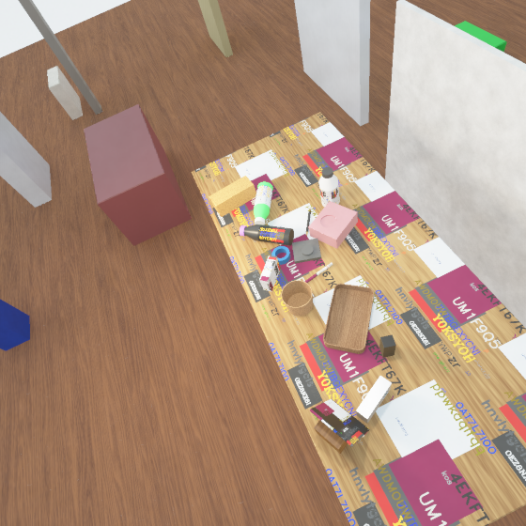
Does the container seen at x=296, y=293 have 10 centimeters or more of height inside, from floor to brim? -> No
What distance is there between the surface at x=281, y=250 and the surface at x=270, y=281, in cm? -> 12 centimeters
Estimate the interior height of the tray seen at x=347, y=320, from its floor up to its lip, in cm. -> 2 centimeters
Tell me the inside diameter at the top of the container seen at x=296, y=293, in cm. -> 7 centimeters
